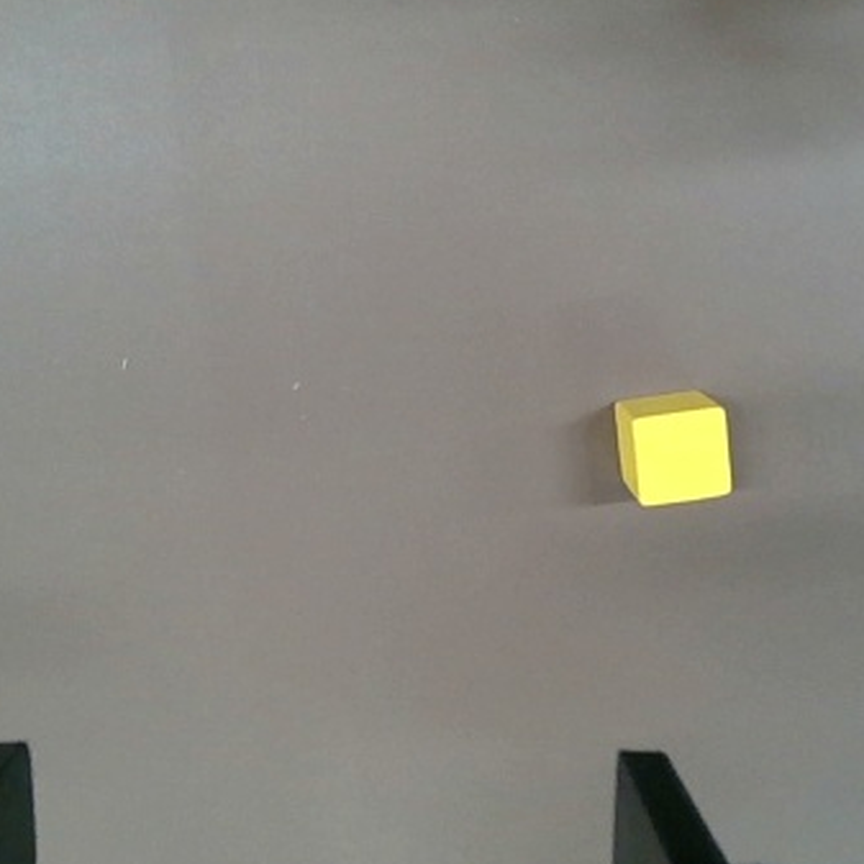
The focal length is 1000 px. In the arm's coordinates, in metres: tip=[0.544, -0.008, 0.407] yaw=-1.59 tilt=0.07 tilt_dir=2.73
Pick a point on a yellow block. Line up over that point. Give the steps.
Yellow block: pixel (675, 434)
Going straight down, the gripper lands at: (391, 389)
Error right in the image ≈ 0.151 m
Error up in the image ≈ -0.018 m
Image right, in the arm's axes = (cos(yaw), sin(yaw)) = (cos(-1.59), sin(-1.59)) = (-0.019, -1.000)
Image up, in the arm's axes = (-sin(yaw), cos(yaw)) = (1.000, -0.019)
Move = error right × image right + error up × image up = 0.151 × (-0.019, -1.000) + (-0.018) × (1.000, -0.019) = (-0.021, -0.151) m
Goal = tip + move = (0.544, -0.008) + (-0.021, -0.151) = (0.523, -0.159) m
Distance to move = √((-0.021)² + (-0.151)²) = 0.152 m
Already lined up (within 0.02 m)? 0.152 ≥ 0.02, so no
